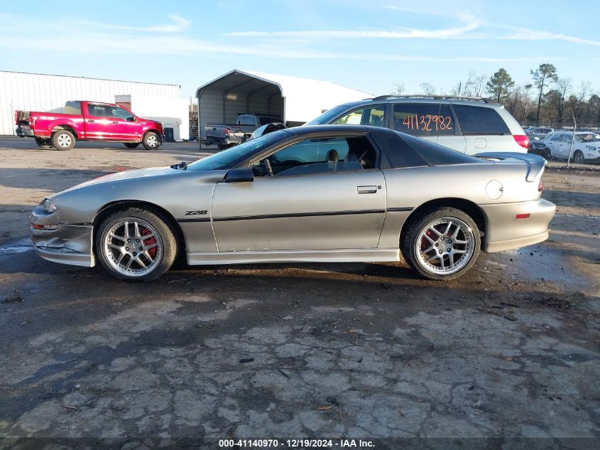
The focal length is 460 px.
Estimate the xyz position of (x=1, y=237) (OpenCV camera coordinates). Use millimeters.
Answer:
(-3731, 160, 5734)

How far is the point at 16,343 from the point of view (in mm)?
3076

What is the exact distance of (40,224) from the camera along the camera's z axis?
4250 mm

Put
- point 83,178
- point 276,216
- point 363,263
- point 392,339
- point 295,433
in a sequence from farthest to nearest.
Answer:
point 83,178 > point 363,263 > point 276,216 > point 392,339 > point 295,433

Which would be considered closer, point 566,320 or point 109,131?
point 566,320

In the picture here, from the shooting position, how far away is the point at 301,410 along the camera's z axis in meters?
2.41

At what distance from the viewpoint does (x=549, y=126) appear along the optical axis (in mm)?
25047

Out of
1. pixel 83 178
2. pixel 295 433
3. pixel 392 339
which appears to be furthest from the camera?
pixel 83 178

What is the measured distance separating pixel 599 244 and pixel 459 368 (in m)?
4.47

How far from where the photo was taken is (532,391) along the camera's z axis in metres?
2.64

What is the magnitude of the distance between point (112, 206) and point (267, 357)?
2.19 m

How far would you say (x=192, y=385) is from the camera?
2623 mm

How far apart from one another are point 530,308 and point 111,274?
12.2 feet

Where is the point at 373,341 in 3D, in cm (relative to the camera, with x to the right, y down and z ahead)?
(51, 81, 320)

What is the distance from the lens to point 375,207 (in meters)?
4.21

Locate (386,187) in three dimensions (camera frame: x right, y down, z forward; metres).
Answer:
(0.80, -0.35, 4.23)

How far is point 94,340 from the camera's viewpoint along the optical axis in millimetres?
3154

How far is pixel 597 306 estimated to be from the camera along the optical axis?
13.0ft

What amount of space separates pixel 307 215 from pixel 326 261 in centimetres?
47

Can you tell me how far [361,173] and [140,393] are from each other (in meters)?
2.67

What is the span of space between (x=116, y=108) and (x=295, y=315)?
59.7 feet

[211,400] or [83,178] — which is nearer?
[211,400]

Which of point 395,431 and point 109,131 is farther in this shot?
point 109,131
